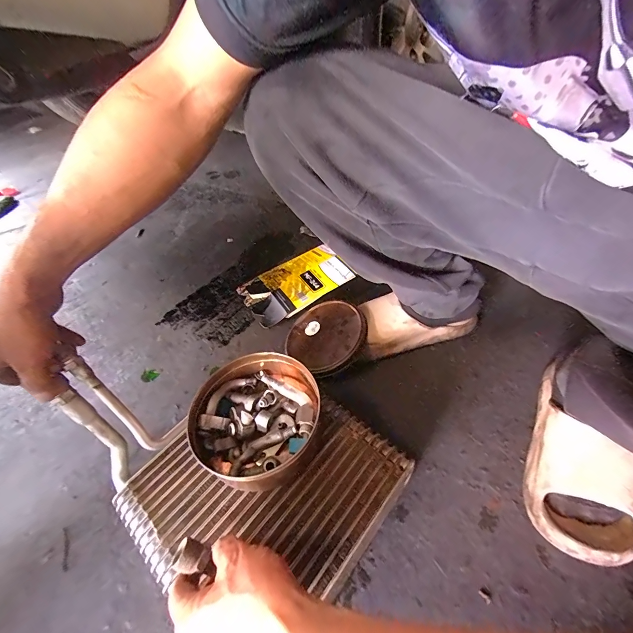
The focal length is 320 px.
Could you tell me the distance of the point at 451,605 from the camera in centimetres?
33.2

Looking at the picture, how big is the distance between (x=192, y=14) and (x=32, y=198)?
1308mm

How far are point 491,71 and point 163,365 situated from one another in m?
0.603

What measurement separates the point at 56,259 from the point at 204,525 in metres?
0.297

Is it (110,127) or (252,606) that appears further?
(110,127)

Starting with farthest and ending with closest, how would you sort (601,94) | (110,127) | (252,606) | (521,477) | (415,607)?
1. (521,477)
2. (415,607)
3. (110,127)
4. (252,606)
5. (601,94)

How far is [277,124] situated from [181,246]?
693 millimetres

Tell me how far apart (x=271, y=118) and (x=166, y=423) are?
458 millimetres

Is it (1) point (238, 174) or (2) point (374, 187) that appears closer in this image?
(2) point (374, 187)

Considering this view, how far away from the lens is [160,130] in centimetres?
26.9

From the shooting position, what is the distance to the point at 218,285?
0.744 m

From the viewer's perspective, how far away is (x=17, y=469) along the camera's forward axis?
1.567 ft

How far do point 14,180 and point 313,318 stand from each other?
1.427 meters

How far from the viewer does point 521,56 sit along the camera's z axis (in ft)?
0.572

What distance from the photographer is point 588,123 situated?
7.75 inches

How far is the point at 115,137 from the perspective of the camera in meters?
0.259

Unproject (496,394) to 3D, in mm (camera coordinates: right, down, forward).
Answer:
(276, 120, 488)

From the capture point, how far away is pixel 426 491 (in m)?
0.413

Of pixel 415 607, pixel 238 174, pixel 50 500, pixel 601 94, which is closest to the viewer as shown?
pixel 601 94

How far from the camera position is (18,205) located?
42.31 inches

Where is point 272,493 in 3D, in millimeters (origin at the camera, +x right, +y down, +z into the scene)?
(-48, 192, 344)

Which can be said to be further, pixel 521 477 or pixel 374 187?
pixel 521 477

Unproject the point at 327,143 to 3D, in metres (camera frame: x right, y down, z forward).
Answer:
(0.010, -0.152, 0.279)
